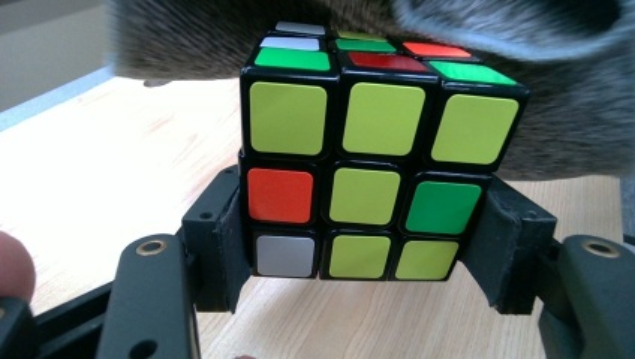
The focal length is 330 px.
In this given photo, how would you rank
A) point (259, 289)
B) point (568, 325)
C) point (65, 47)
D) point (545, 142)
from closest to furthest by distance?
point (568, 325) < point (545, 142) < point (259, 289) < point (65, 47)

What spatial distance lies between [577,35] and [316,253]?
0.109 m

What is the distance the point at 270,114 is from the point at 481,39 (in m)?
0.085

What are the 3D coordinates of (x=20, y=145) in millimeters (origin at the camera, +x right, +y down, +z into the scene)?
(-332, -38, 361)

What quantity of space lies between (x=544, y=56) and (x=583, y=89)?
18mm

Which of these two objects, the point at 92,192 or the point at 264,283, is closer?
the point at 264,283

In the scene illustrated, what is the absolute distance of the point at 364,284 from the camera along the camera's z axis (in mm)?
192

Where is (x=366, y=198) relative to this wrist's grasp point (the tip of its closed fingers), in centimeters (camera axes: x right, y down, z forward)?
(0.3, -0.3, -3.2)

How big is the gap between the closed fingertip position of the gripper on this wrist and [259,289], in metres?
0.112

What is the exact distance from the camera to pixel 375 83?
68 mm

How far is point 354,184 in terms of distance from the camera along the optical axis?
0.079m

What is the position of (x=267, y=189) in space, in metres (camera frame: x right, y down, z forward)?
(-0.012, 0.002, 0.080)

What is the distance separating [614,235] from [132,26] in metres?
0.277

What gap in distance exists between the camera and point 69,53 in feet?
4.350

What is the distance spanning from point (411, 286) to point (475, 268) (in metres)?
0.111

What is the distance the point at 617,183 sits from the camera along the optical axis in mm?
230

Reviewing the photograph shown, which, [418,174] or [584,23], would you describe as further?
[584,23]

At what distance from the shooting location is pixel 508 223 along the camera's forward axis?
0.235 feet

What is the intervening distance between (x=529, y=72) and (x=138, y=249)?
13.0 cm

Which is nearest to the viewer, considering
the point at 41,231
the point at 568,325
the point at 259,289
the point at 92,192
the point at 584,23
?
the point at 568,325

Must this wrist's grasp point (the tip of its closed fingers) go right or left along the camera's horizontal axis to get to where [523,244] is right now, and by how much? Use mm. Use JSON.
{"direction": "right", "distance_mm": 35}

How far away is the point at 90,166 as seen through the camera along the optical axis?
0.316 metres

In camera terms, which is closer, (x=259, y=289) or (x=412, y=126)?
(x=412, y=126)

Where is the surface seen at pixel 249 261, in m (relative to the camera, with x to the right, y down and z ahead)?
(-0.019, 0.023, 0.092)

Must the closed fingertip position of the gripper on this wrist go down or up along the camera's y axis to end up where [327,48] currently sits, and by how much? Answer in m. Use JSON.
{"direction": "up", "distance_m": 0.041}

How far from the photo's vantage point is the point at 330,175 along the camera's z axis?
0.079 meters

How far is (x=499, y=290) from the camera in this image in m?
0.075
